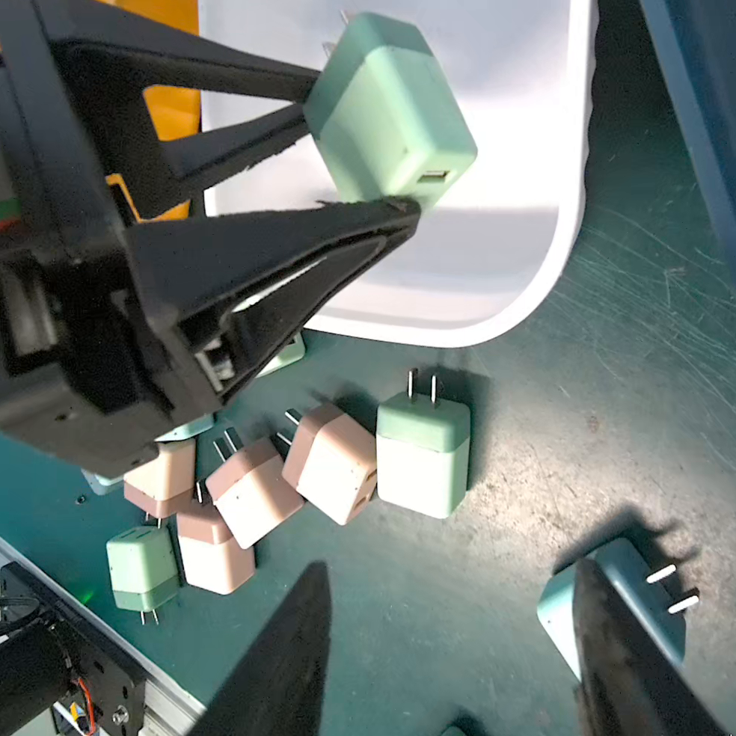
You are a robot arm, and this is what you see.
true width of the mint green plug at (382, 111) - 44 millimetres
